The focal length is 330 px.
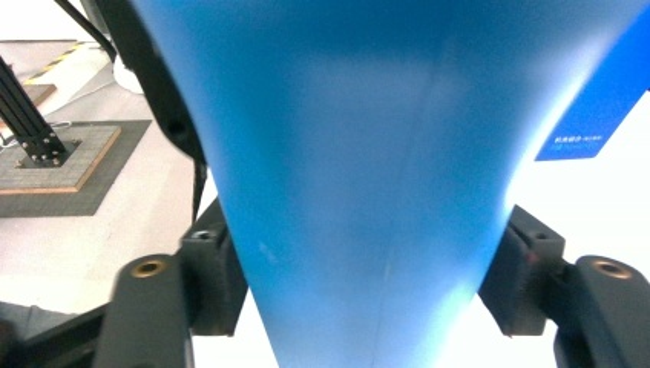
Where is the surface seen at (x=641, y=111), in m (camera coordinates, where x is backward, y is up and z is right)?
(-0.396, 0.086, 0.379)

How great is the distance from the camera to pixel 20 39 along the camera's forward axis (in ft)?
6.910

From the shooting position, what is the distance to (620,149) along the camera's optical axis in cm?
34.3

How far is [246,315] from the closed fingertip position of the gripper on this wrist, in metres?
0.145

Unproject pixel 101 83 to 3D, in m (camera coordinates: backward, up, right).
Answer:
(-1.751, 0.530, -1.179)

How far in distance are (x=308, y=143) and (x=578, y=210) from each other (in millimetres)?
322

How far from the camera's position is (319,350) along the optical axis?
7.7 centimetres

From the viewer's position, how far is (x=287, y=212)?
2.06 inches

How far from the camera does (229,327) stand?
0.253 ft

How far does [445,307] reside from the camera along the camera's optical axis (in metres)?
0.069

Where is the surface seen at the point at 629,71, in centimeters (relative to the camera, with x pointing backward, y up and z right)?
(-26.9, 9.1, 24.7)

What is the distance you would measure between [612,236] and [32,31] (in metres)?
2.921

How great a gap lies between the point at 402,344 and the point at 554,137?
31.8cm

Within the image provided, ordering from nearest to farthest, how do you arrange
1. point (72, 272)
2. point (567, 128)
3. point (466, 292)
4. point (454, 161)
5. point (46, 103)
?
1. point (454, 161)
2. point (466, 292)
3. point (567, 128)
4. point (72, 272)
5. point (46, 103)

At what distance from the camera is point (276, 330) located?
0.260 feet

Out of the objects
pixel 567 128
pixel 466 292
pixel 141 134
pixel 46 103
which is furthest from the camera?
pixel 46 103

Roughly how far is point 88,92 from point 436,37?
2.089 m

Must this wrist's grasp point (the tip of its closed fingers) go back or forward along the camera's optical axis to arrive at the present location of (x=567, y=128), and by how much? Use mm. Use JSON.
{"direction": "forward", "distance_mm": 192}

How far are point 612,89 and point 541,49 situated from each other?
32.1cm

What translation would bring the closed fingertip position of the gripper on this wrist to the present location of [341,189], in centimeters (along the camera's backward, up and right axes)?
(6.4, 0.6, -0.6)

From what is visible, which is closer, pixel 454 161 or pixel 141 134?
pixel 454 161

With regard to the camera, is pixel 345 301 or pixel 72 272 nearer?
pixel 345 301

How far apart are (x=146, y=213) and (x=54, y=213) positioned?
12.28 inches

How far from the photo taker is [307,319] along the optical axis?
0.070 m

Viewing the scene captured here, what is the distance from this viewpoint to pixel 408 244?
0.181ft

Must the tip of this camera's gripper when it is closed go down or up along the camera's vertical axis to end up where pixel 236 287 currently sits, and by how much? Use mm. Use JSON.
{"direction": "down", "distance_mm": 18}
